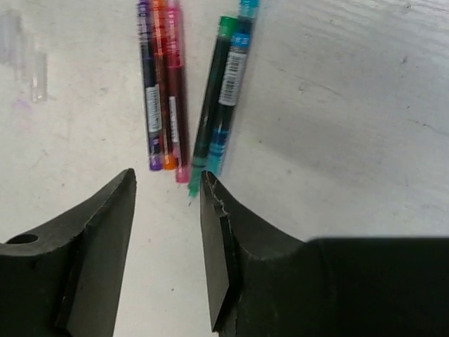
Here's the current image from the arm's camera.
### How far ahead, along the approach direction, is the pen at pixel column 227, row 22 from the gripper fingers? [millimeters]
85 millimeters.

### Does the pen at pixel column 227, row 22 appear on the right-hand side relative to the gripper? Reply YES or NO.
YES.

